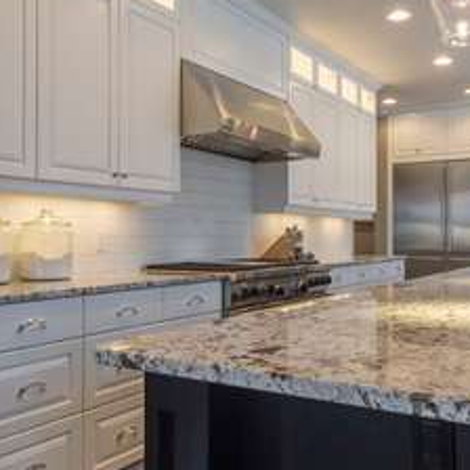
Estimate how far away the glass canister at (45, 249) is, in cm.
252.5
